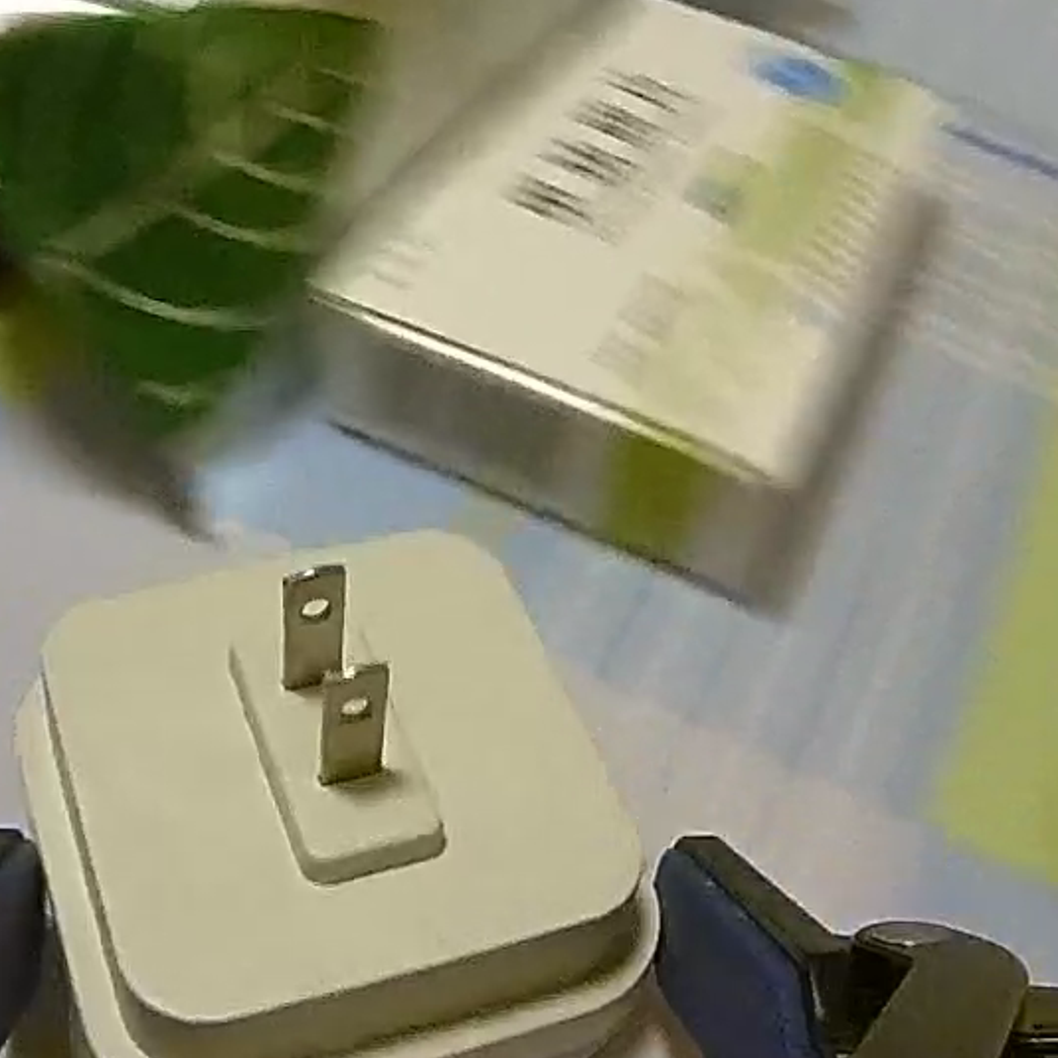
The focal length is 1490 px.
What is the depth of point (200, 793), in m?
0.131
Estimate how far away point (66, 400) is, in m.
0.227
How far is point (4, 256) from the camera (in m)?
0.239
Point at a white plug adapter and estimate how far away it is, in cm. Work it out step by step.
Pixel: (349, 877)
Edge pixels: (55, 912), (600, 761)
Size in pixels = sqrt((600 - 55)^2 + (912 - 761)^2) = 566 px
Actual size: about 5.2 cm
Depth = focal length * actual size / size in pixels = 1490 * 5.2 / 566 = 13.7 cm
